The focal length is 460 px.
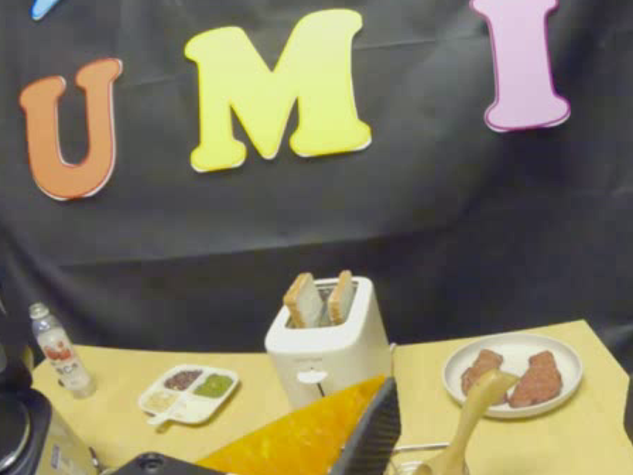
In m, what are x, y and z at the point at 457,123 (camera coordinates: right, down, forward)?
(0.247, -0.235, 0.769)

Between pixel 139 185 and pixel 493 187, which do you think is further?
pixel 139 185

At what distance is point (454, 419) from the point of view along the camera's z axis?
1.761 feet

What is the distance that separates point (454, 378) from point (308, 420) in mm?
546

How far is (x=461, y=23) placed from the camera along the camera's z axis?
72.8 cm

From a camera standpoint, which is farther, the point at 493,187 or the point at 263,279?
the point at 263,279

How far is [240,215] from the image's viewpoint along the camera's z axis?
0.881 m

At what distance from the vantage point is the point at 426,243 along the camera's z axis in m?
0.837

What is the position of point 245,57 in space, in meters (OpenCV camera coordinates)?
(-0.168, -0.380, 0.823)

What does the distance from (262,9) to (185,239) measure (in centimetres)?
52.2

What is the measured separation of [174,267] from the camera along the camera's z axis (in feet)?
3.007

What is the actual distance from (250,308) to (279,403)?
294 mm

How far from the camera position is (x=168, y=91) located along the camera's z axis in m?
0.848

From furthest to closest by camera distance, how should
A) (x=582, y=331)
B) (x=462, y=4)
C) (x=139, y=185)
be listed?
1. (x=139, y=185)
2. (x=462, y=4)
3. (x=582, y=331)

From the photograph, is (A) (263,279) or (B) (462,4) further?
(A) (263,279)

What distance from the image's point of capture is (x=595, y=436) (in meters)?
0.412

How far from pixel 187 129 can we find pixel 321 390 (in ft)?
1.999

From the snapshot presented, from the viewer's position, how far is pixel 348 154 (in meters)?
0.829

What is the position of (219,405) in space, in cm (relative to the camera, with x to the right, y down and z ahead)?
(-17.6, 28.8, 66.2)

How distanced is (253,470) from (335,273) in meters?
0.779

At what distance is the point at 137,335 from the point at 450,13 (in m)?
1.007

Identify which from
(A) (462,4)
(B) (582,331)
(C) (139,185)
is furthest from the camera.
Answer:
(C) (139,185)

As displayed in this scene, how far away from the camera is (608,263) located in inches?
30.71
